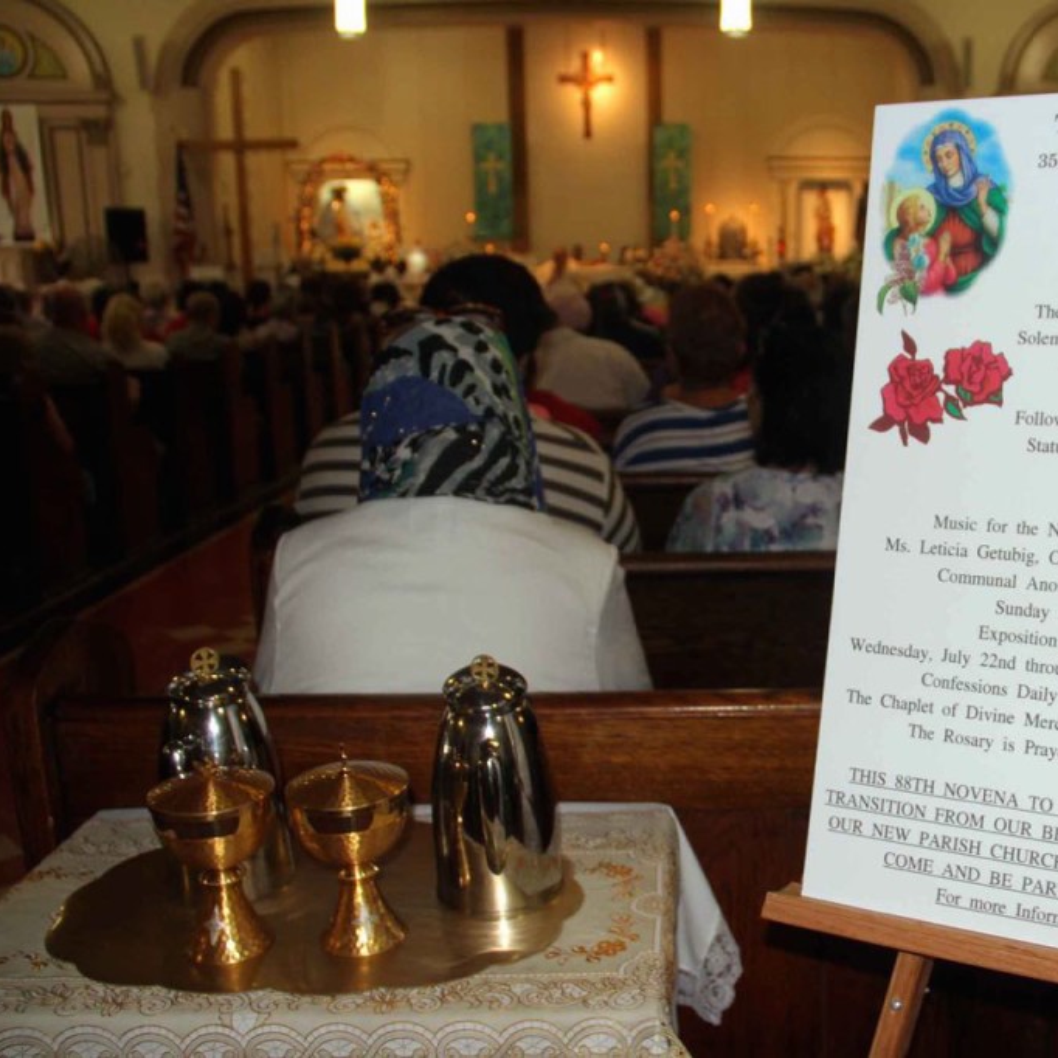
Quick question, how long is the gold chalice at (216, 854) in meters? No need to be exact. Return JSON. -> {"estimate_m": 0.2}
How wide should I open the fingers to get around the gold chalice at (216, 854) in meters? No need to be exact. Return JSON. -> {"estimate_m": 0.1}
